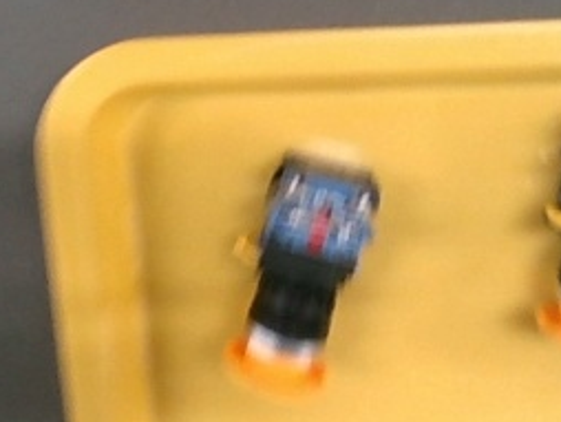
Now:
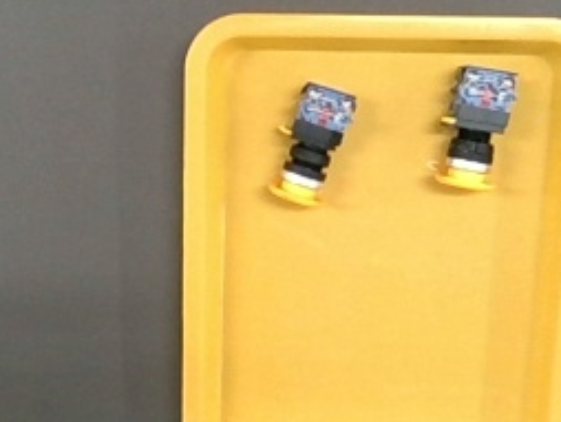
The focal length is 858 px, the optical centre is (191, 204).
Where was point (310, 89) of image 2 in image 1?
[290, 174]
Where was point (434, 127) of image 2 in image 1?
[531, 221]
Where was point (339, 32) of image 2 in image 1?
[339, 61]
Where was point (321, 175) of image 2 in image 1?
[319, 331]
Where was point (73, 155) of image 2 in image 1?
out of view
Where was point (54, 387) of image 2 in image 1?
out of view
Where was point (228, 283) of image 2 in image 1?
out of view
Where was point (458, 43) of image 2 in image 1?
out of view
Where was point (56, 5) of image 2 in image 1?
out of view
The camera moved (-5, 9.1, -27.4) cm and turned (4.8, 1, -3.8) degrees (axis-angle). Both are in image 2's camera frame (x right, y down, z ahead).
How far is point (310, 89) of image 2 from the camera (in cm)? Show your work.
In image 1: (290, 174)
Lens distortion: small
Corrected for the turn = (290, 174) rotated by (-4.8, -1, 3.8) degrees = (274, 252)
Disparity in y = 252 - 89 = 163 px
Pixels from centre = 252 - 204 = 48 px
Depth = (focal length * move down - pixels from centre * move ahead) / disparity = (858 * 9.1 - 48 * (-27.4)) / 163 = (7807.8 - (-1315.2)) / 163 = 9123 / 163 = 56.0 cm
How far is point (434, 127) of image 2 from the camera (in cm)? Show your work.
In image 1: (531, 221)
Lens distortion: small
Corrected for the turn = (531, 221) rotated by (-4.8, -1, 3.8) degrees = (512, 315)
Disparity in y = 315 - 127 = 188 px
Pixels from centre = 315 - 204 = 111 px
Depth = (focal length * move down - pixels from centre * move ahead) / disparity = (858 * 9.1 - 111 * (-27.4)) / 188 = (7807.8 - (-3041.4)) / 188 = 10849.2 / 188 = 57.7 cm
